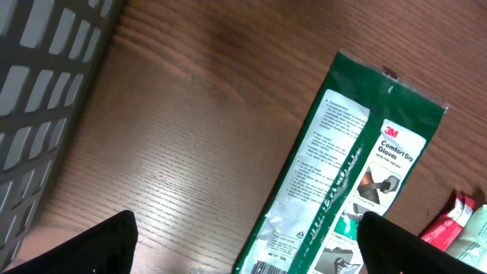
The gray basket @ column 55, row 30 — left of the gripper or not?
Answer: yes
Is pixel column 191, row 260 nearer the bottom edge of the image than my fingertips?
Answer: Yes.
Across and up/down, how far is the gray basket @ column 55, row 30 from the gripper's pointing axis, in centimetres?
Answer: You'd move 10.4 cm left and 6.6 cm up.
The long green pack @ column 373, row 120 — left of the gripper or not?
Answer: no
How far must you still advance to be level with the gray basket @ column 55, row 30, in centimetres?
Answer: 7.6 cm along the approach axis.
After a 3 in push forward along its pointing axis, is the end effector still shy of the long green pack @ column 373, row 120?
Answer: yes
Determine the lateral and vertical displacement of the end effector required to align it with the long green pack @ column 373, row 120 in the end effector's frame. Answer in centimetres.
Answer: Move 13.2 cm right and 2.3 cm down.
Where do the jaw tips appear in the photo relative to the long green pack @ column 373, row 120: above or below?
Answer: In the photo, the jaw tips are below the long green pack @ column 373, row 120.
